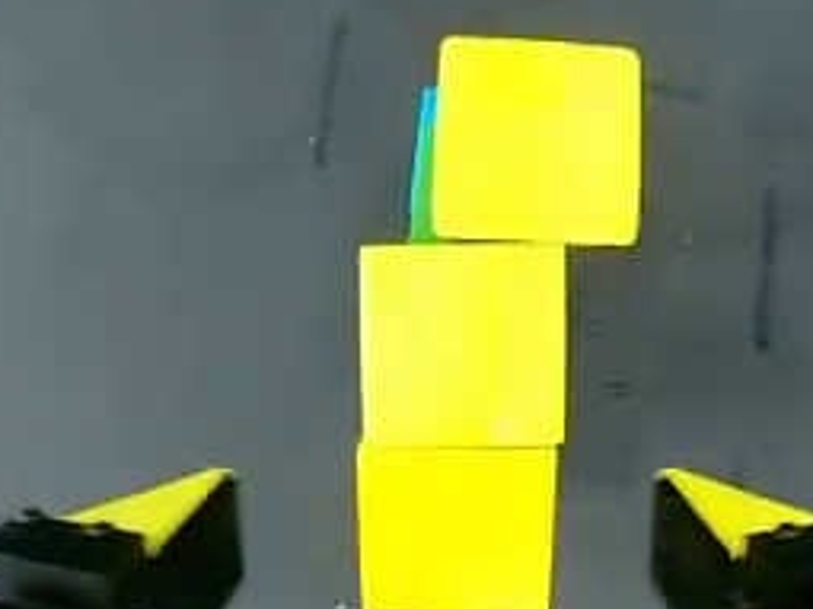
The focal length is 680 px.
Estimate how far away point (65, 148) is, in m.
0.190
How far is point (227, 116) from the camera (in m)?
0.188
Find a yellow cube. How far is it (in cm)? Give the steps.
Pixel: (537, 119)
Opposite edges: (433, 136), (640, 146)
Apparent size = sqrt((640 - 433)^2 + (146 - 136)^2) = 207 px
Real size: about 3.0 cm
Distance from the camera = focal length * real size / apparent size = 680 * 3.0 / 207 = 9.9 cm
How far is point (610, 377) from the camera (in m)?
0.182
